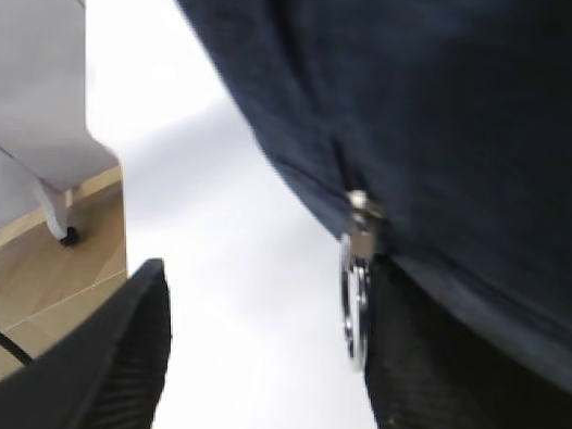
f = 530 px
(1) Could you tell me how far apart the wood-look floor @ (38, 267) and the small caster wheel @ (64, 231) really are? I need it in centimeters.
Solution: around 12.3cm
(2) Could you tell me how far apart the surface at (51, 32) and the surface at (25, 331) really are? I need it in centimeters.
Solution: around 72.1cm
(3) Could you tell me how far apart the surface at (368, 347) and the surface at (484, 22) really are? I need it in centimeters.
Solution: around 9.1cm
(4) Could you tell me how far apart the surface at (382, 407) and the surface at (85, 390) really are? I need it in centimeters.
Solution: around 6.2cm
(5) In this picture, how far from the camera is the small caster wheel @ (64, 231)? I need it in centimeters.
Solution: around 141.5cm
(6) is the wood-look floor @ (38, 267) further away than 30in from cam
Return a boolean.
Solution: true
